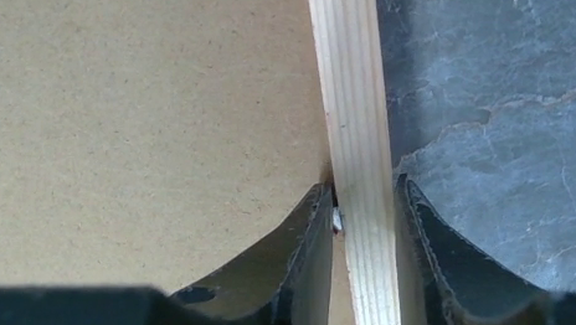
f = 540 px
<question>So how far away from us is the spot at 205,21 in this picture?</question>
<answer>14.4 cm</answer>
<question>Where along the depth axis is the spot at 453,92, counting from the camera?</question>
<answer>14.8 cm</answer>
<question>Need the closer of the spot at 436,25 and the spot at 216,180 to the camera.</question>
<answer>the spot at 436,25</answer>
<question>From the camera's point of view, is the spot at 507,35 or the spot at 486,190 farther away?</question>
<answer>the spot at 486,190</answer>
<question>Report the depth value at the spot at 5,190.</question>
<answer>17.1 cm</answer>
